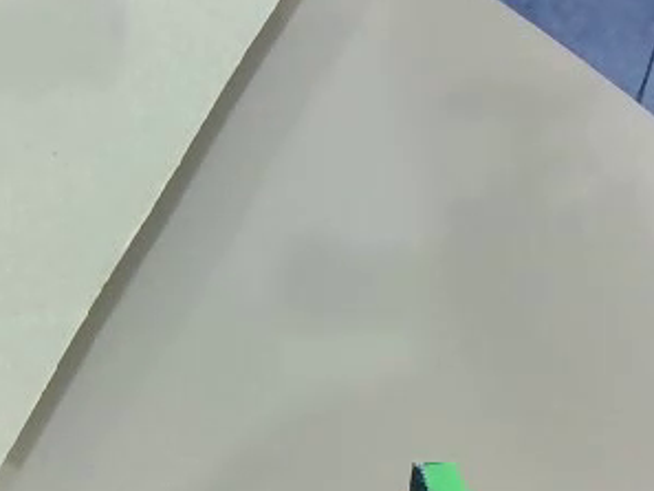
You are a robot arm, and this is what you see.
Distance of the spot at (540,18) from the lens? 152.8 centimeters.
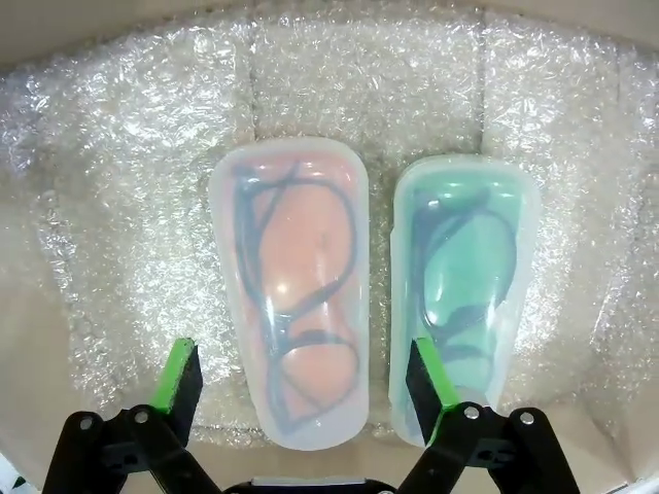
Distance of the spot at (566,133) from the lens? 14.6 centimeters.
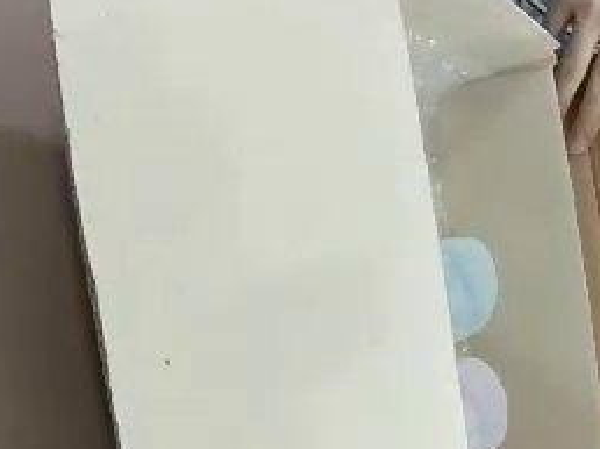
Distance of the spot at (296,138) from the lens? 25.5 centimeters.
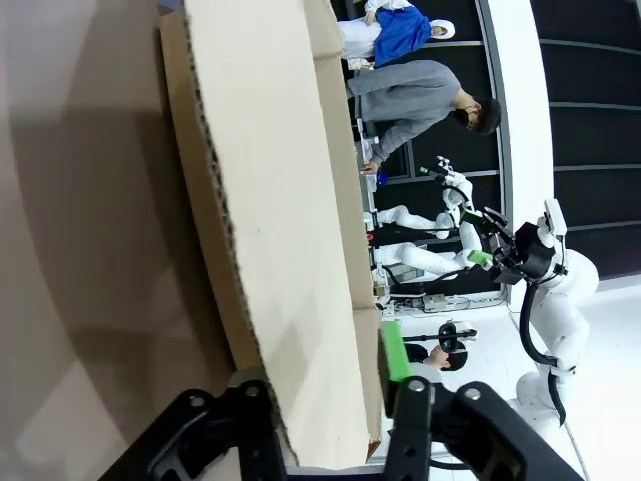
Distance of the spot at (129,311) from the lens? 16.9 centimeters.
